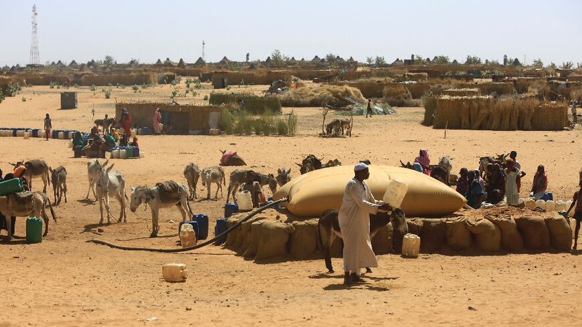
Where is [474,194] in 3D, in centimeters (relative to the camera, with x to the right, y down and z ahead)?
(346, 58, 1538)

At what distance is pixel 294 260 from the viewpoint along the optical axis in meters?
12.6

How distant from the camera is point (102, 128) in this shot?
1503 inches

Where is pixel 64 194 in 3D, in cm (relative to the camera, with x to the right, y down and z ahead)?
(-535, 74, 1927)

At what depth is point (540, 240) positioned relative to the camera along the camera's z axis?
1283 centimetres

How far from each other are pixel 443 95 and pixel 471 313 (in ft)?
116

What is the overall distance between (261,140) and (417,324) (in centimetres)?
2338

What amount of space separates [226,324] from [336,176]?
5079mm

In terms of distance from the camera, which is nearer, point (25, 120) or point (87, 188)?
point (87, 188)

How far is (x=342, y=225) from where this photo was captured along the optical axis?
10.6m

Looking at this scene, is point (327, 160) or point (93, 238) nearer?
point (93, 238)

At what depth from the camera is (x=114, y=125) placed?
33.8 metres

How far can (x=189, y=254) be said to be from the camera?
1345 centimetres

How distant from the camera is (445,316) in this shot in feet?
28.2

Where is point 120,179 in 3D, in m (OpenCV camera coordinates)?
(-3.66, 0.35, 17.55)

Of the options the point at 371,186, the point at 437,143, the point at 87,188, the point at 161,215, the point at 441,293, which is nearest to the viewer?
the point at 441,293

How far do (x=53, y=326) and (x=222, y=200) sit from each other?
11.3 m

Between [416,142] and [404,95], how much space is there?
22511mm

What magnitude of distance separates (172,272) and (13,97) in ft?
177

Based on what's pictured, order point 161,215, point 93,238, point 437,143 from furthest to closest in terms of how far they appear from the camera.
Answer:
point 437,143 > point 161,215 > point 93,238

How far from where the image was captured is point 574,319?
8.34 meters

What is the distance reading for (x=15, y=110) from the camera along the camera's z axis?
4862 centimetres

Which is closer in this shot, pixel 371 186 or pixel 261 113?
pixel 371 186
